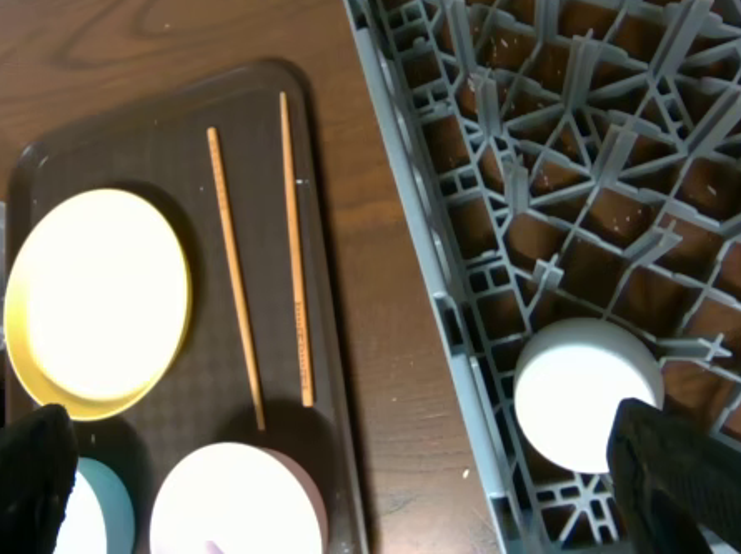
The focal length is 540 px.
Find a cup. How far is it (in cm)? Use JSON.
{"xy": [583, 396], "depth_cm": 23.4}
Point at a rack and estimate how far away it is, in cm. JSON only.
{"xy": [603, 153], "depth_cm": 29.1}
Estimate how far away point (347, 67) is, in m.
0.41
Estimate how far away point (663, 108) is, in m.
0.32
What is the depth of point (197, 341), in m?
0.42
